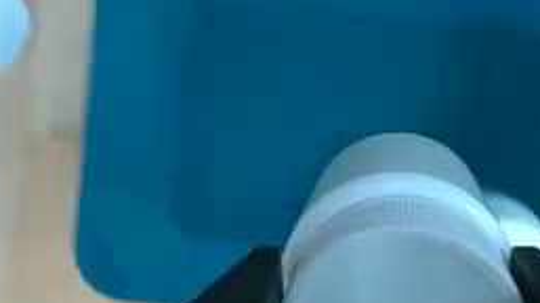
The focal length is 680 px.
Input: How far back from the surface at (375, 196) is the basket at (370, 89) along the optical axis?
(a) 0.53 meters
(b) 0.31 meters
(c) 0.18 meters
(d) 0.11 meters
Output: c
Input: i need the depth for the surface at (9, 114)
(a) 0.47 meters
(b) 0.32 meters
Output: b
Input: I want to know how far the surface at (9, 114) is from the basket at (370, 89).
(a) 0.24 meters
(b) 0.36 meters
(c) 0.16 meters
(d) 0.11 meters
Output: c
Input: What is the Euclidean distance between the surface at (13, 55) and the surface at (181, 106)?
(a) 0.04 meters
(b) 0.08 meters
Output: b
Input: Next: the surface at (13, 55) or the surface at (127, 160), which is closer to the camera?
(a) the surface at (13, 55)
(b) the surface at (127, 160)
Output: b
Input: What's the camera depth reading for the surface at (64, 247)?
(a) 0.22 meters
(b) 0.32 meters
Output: b
